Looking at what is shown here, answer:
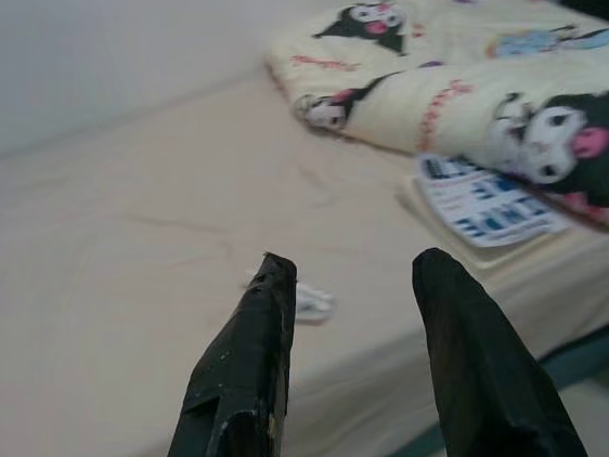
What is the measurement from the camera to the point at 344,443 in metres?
0.624

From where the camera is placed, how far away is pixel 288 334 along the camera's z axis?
0.280 feet

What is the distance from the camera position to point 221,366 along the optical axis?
68mm

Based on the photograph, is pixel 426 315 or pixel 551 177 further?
pixel 551 177

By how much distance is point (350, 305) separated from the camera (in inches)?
22.91

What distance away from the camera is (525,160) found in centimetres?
59.3

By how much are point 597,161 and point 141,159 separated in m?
0.825

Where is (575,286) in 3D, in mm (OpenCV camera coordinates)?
(352, 75, 570)

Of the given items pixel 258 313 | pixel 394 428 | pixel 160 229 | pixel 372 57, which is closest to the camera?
pixel 258 313

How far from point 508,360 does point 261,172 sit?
79.0 centimetres

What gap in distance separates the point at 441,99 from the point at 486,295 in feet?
2.187

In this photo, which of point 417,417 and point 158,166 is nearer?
point 417,417

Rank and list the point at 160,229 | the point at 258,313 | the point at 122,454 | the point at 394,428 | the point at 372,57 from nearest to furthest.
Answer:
the point at 258,313, the point at 122,454, the point at 394,428, the point at 160,229, the point at 372,57

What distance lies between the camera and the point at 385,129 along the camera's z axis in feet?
2.510

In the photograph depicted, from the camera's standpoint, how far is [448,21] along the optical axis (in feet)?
3.365

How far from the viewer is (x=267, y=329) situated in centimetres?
7.4

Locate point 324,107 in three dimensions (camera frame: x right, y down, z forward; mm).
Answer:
(37, -225, 826)

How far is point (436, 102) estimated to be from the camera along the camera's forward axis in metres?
0.692

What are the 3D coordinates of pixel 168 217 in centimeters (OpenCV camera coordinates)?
(-24.7, -2.1, 80.6)

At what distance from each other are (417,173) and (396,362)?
0.272 m

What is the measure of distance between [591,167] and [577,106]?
8.5cm

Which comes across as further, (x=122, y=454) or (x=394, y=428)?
(x=394, y=428)

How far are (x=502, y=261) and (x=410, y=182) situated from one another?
0.597 feet
